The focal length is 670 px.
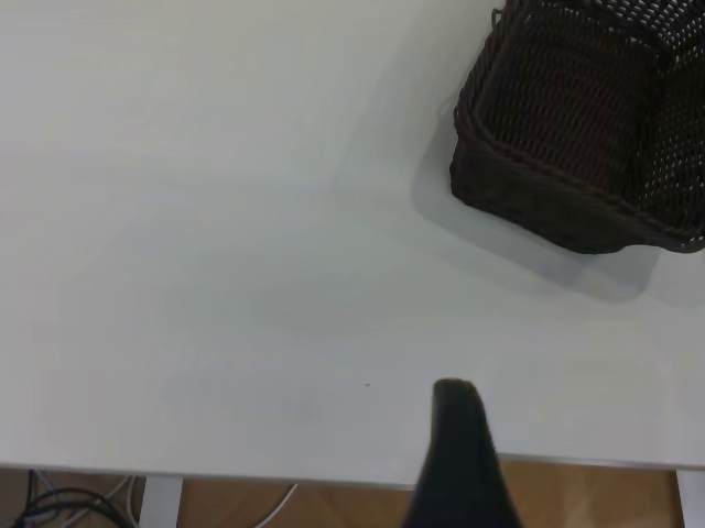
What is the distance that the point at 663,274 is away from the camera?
55.4 cm

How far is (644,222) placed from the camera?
0.443 meters

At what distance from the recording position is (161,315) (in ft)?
1.574

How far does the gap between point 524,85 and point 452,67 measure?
0.074 metres

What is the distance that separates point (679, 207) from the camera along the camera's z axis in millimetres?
486

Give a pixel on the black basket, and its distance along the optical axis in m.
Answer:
(583, 132), 0.560 m

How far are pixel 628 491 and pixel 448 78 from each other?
90.8 centimetres

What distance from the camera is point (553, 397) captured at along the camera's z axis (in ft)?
1.632

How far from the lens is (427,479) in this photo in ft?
0.302

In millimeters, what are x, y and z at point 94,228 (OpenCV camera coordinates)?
(-195, -32, 498)

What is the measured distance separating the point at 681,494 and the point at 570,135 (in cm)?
91.8

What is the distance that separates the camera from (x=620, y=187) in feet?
1.788

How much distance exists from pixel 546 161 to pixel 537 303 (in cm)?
11.5

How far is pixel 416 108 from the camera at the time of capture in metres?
0.586

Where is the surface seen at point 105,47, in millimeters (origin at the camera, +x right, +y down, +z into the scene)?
(-210, -185, 561)
